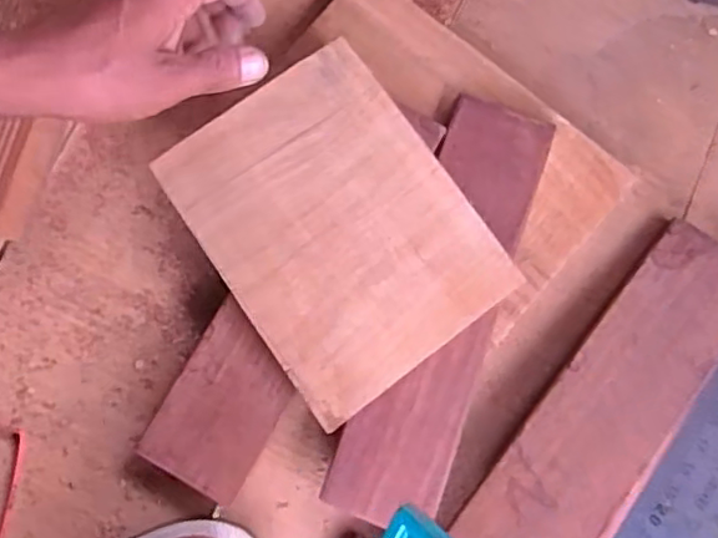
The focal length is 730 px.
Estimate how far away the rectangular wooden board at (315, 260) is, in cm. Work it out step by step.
Edge pixels: (238, 101), (425, 360)
True size ≈ 19.2 cm
Apparent size = √((425 - 238)² + (360 - 101)²) = 319 px
Depth = focal length · true size / apparent size = 730 · 19.2 / 319 = 43.9 cm
